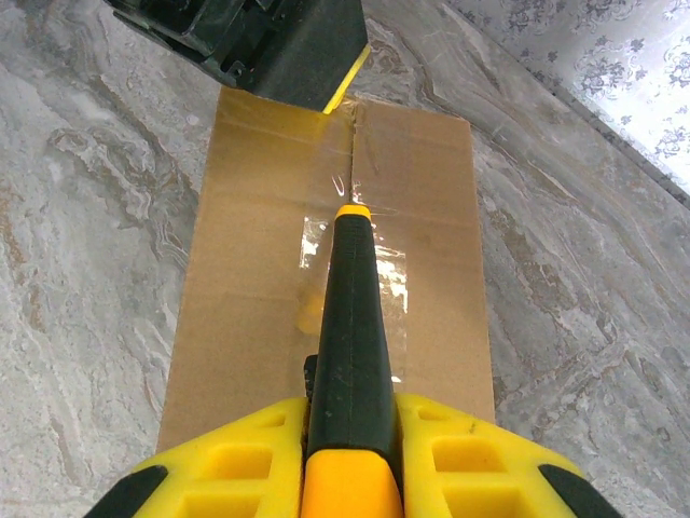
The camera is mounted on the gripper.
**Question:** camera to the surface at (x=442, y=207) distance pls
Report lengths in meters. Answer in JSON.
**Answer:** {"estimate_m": 0.203}

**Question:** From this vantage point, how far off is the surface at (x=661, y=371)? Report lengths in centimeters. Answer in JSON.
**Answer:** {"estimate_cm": 41.0}

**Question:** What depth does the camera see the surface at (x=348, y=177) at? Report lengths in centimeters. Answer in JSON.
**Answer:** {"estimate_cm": 19.6}

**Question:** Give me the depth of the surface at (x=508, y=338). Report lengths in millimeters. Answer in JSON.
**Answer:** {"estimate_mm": 380}

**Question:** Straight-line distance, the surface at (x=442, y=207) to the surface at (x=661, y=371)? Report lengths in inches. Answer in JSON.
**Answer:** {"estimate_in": 14.2}

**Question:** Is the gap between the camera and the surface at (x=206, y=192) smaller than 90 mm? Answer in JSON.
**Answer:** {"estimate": false}

